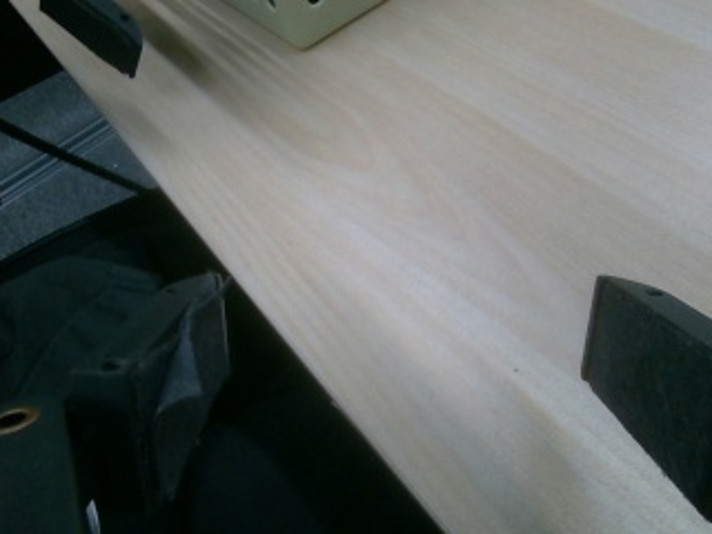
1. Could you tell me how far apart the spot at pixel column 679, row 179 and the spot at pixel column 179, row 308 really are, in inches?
About 6.3 in
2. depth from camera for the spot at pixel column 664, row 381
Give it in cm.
About 7.5 cm
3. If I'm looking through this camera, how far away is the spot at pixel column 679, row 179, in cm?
About 15.6 cm
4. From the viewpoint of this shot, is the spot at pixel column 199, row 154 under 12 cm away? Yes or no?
No
